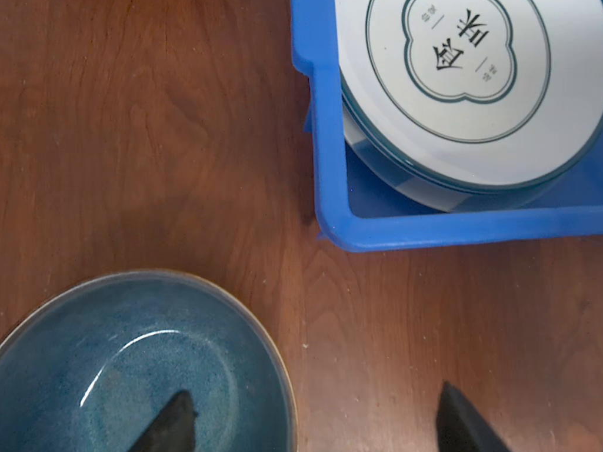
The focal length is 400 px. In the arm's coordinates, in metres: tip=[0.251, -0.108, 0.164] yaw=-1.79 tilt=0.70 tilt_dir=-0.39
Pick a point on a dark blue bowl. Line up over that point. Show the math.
Dark blue bowl: at (146, 335)
Spot straight below the gripper: (279, 329)
Gap right in the picture ≈ -0.076 m
Gap up in the picture ≈ 0.000 m
Picture right, in the arm's axes = (cos(yaw), sin(yaw)) = (cos(-1.79), sin(-1.79)) = (-0.217, -0.976)
Picture up, in the arm's axes = (-sin(yaw), cos(yaw)) = (0.976, -0.217)
Move = gap right * picture right + gap up * picture up = -0.076 * (-0.217, -0.976) + 0.000 * (0.976, -0.217) = (0.016, 0.074) m
New position = tip + move = (0.251, -0.108) + (0.016, 0.074) = (0.267, -0.034) m
Distance to move = sqrt(0.016^2 + 0.074^2) = 0.076 m
Already lined up (within 0.02 m)? 0.076 >= 0.02, so no
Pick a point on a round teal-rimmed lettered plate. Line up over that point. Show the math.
Round teal-rimmed lettered plate: at (475, 33)
Spot straight below the gripper: (279, 329)
Gap right in the picture ≈ 0.127 m
Gap up in the picture ≈ 0.178 m
Picture right, in the arm's axes = (cos(yaw), sin(yaw)) = (cos(-1.79), sin(-1.79)) = (-0.217, -0.976)
Picture up, in the arm's axes = (-sin(yaw), cos(yaw)) = (0.976, -0.217)
Move = gap right * picture right + gap up * picture up = 0.127 * (-0.217, -0.976) + 0.178 * (0.976, -0.217) = (0.146, -0.163) m
New position = tip + move = (0.251, -0.108) + (0.146, -0.163) = (0.397, -0.271) m
Distance to move = sqrt(0.146^2 + (-0.163)^2) = 0.219 m
Already lined up (within 0.02 m)? 0.219 >= 0.02, so no
